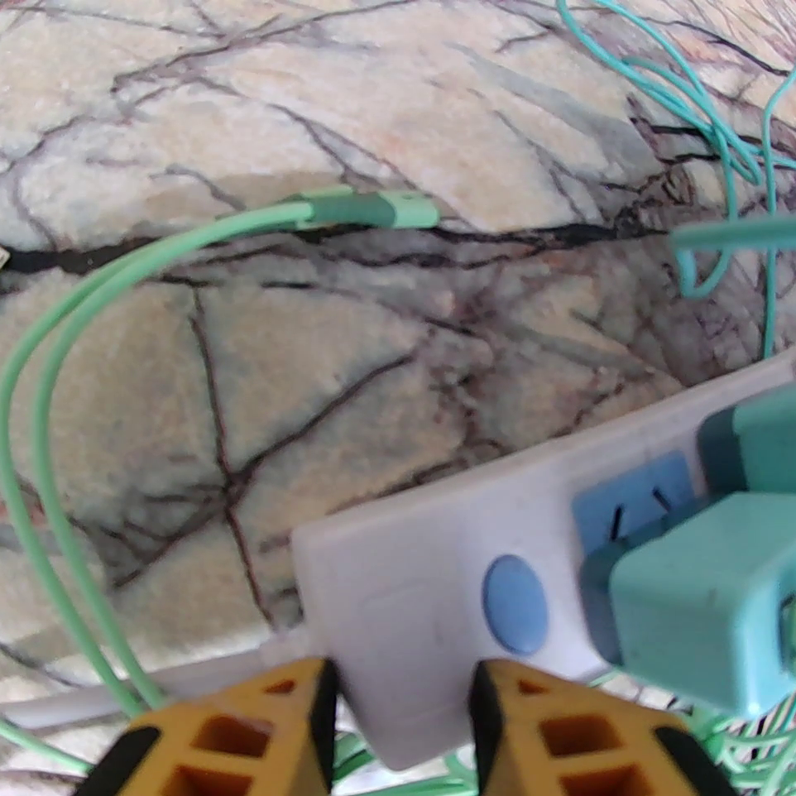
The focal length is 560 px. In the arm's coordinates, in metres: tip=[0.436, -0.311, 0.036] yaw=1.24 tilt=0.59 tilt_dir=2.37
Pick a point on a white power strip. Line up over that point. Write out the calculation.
White power strip: at (424, 538)
Going straight down, the gripper lands at: (380, 662)
Gap right in the picture ~ 0.008 m
Gap up in the picture ~ 0.023 m
Picture right, in the arm's axes = (cos(yaw), sin(yaw)) = (cos(1.24), sin(1.24)) = (0.325, 0.946)
Picture up, in the arm's axes = (-sin(yaw), cos(yaw)) = (-0.946, 0.325)
Move = gap right * picture right + gap up * picture up = 0.008 * (0.325, 0.946) + 0.023 * (-0.946, 0.325) = (-0.019, 0.015) m
Goal = tip + move = (0.436, -0.311) + (-0.019, 0.015) = (0.417, -0.296) m
Length of the move = sqrt((-0.019)**2 + 0.015**2) = 0.024 m
Lined up before the move (within 0.02 m)? 0.024 >= 0.02, so no
